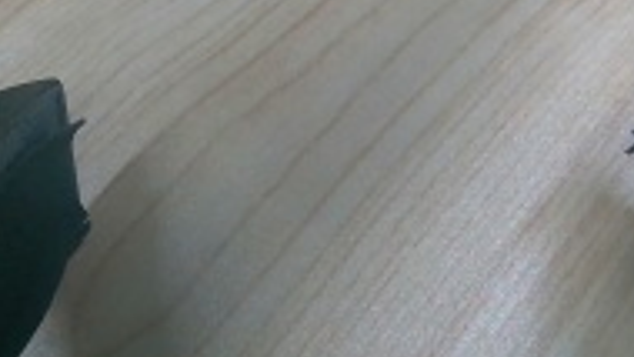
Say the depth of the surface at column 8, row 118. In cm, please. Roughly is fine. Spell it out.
Eight centimetres.
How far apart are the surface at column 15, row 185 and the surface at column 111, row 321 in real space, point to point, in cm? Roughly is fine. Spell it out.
Three centimetres.
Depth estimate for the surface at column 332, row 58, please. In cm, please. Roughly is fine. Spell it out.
Eleven centimetres.
